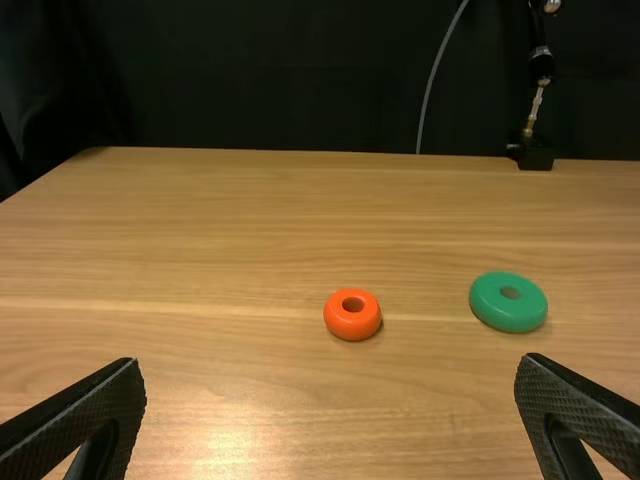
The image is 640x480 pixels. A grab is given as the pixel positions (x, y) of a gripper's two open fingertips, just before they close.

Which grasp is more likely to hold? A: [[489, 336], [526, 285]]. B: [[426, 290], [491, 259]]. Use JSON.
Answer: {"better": "A", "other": "misses"}

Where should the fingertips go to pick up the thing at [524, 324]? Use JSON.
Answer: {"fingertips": [[456, 289], [558, 326]]}

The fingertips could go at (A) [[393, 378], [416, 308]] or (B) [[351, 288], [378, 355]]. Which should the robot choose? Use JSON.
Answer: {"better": "B", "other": "misses"}

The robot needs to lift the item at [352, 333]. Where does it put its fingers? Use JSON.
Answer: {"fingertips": [[310, 317], [393, 325]]}

